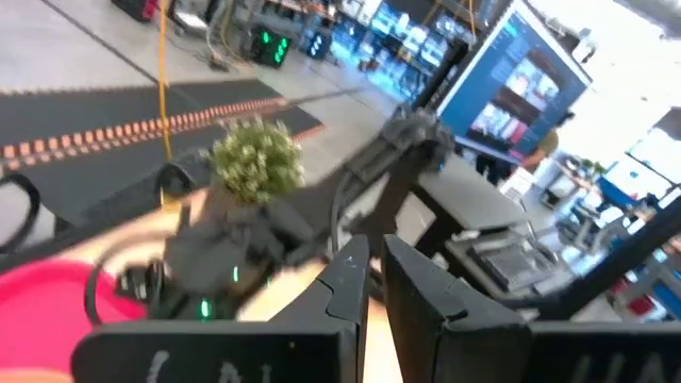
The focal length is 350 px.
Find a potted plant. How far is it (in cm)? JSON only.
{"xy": [253, 159], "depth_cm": 56.3}
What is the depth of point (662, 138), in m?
4.35
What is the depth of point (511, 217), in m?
1.27
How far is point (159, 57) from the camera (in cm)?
335.2
